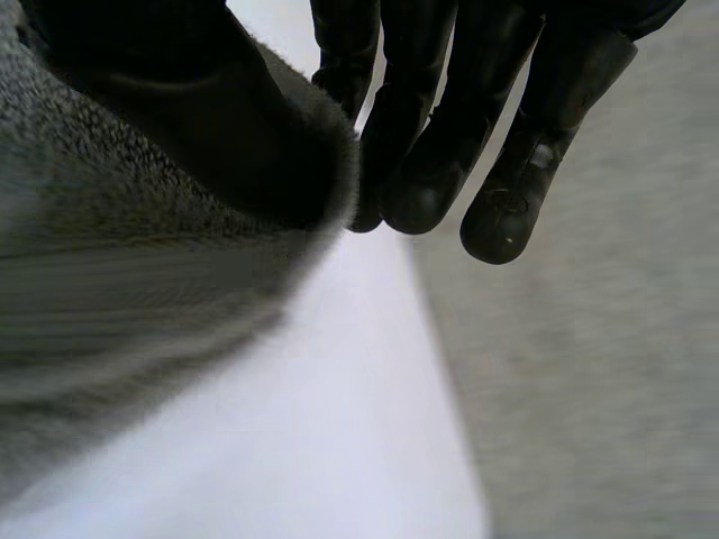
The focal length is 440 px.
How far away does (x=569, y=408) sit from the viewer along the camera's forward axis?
1.819 ft

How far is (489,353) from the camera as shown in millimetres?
604

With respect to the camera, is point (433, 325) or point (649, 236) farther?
point (433, 325)

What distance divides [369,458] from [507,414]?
0.236 m

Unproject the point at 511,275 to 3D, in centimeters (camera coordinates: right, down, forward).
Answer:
(20.5, 1.3, 58.0)

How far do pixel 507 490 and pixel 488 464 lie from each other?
0.132ft

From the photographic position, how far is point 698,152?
46.5cm

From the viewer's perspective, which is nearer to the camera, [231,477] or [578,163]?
[231,477]

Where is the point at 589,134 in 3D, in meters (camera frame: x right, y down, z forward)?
(0.276, -0.156, 0.519)

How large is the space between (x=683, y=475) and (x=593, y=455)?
8.9 centimetres

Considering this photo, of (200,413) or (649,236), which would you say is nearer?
(200,413)

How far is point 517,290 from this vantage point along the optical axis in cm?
57.8

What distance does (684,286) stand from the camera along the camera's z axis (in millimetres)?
481

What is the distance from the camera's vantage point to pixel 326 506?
1.292 feet

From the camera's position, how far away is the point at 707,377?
0.476 meters

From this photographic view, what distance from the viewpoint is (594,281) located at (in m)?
0.528

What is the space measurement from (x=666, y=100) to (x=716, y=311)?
0.234 m

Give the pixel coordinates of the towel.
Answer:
(125, 292)
